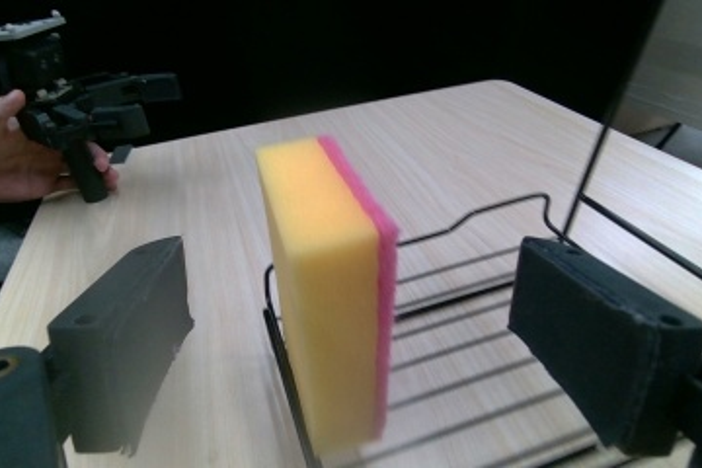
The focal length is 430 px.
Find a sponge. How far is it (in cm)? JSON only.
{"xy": [328, 283], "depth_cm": 11.7}
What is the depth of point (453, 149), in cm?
43.9
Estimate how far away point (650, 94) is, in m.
1.23
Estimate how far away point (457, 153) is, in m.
0.43
